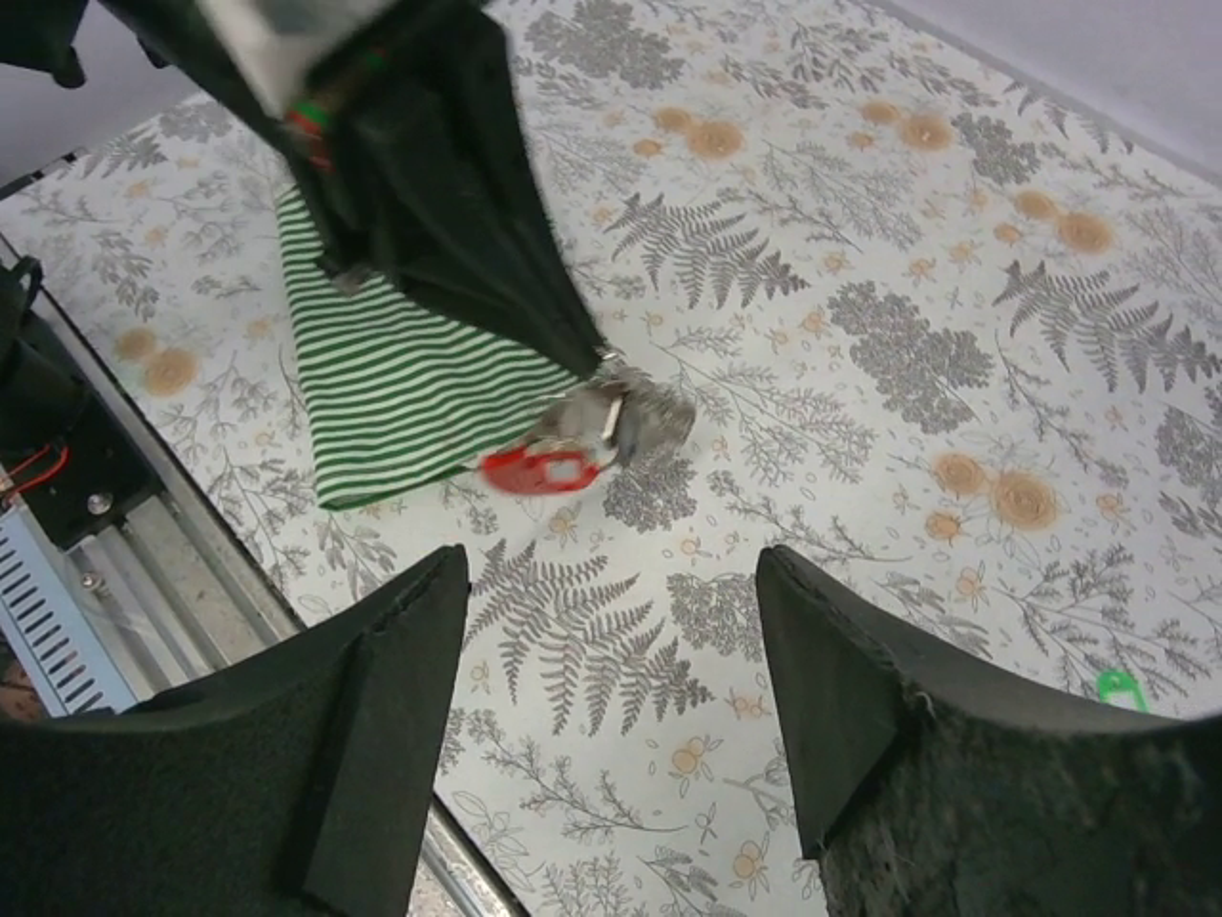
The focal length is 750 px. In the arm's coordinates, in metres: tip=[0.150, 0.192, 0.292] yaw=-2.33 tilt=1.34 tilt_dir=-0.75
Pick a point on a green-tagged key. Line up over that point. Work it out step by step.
Green-tagged key: pixel (1117, 686)
Spot straight below the gripper: (643, 737)
Error right in the picture ≈ 0.263 m
Error up in the picture ≈ 0.025 m
Picture right, in the arm's axes = (cos(yaw), sin(yaw)) = (cos(-2.33), sin(-2.33)) = (-0.688, -0.725)
Picture up, in the arm's axes = (-sin(yaw), cos(yaw)) = (0.725, -0.688)
Move = error right × picture right + error up × picture up = 0.263 × (-0.688, -0.725) + 0.025 × (0.725, -0.688) = (-0.163, -0.208) m
Target = tip + move = (0.150, 0.192) + (-0.163, -0.208) = (-0.013, -0.016) m
Length of the move = √((-0.163)² + (-0.208)²) = 0.264 m
Lined up before moving (within 0.02 m)? 0.264 ≥ 0.02, so no
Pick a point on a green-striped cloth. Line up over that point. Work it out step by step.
Green-striped cloth: pixel (413, 392)
Spot straight below the gripper: (643, 737)
Error right in the picture ≈ -0.151 m
Error up in the picture ≈ 0.218 m
Picture right, in the arm's axes = (cos(yaw), sin(yaw)) = (cos(-2.33), sin(-2.33)) = (-0.688, -0.725)
Picture up, in the arm's axes = (-sin(yaw), cos(yaw)) = (0.725, -0.688)
Move = error right × picture right + error up × picture up = -0.151 × (-0.688, -0.725) + 0.218 × (0.725, -0.688) = (0.262, -0.041) m
Target = tip + move = (0.150, 0.192) + (0.262, -0.041) = (0.412, 0.151) m
Length of the move = √(0.262² + (-0.041)²) = 0.265 m
Lined up before moving (within 0.02 m)? 0.265 ≥ 0.02, so no
